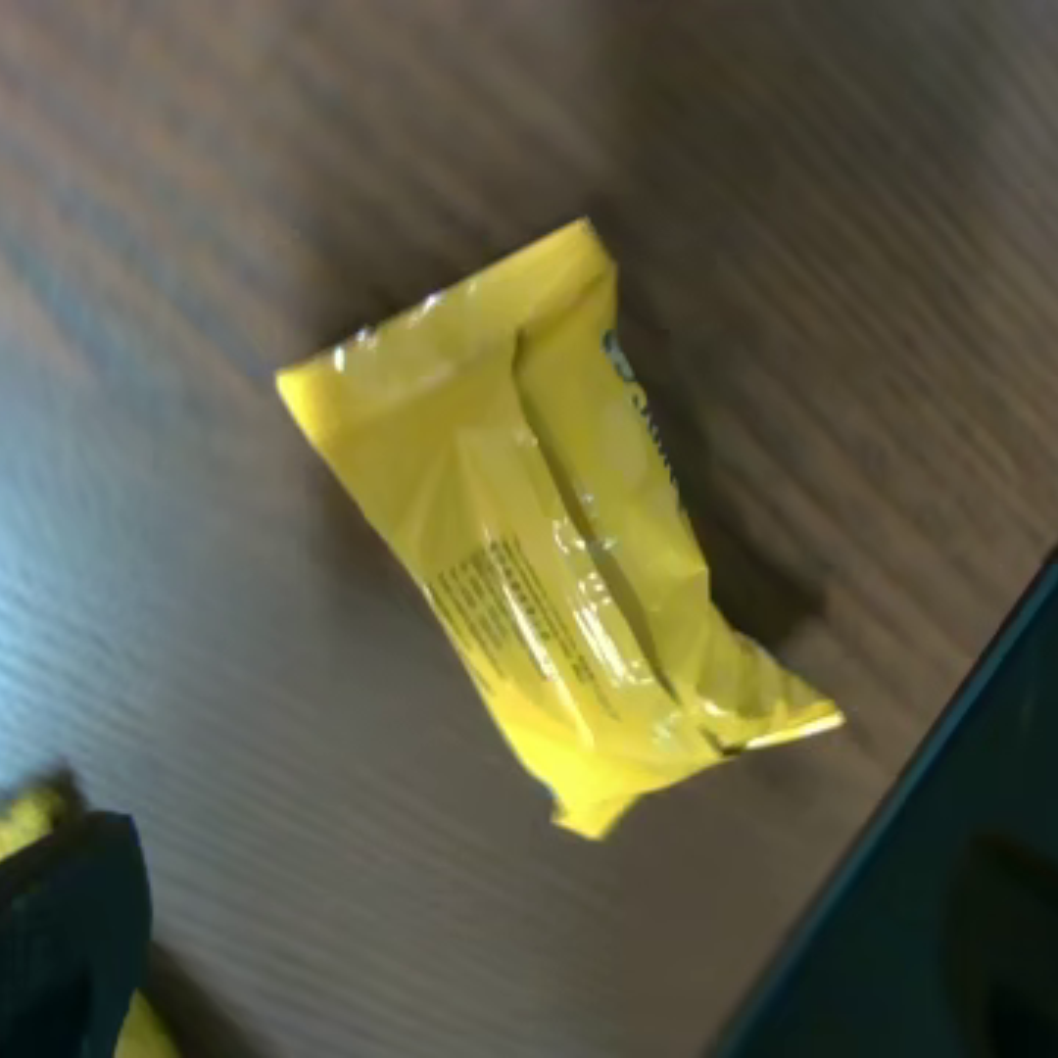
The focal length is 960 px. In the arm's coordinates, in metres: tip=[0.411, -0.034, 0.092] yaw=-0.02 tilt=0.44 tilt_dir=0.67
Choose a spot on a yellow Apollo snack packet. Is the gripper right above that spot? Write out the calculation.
Yellow Apollo snack packet: pixel (474, 415)
Where the gripper would land: (358, 609)
Gap right in the image ≈ 0.016 m
Gap up in the image ≈ 0.040 m
Image right, in the arm's axes = (cos(yaw), sin(yaw)) = (cos(-0.02), sin(-0.02)) = (1.000, -0.020)
Image up, in the arm's axes = (-sin(yaw), cos(yaw)) = (0.020, 1.000)
Move = gap right × image right + gap up × image up = 0.016 × (1.000, -0.020) + 0.040 × (0.020, 1.000) = (0.017, 0.040) m
Goal = tip + move = (0.411, -0.034) + (0.017, 0.040) = (0.428, 0.006) m
Distance to move = √(0.017² + 0.040²) = 0.043 m
Lined up (within 0.02 m)? 0.043 ≥ 0.02, so no
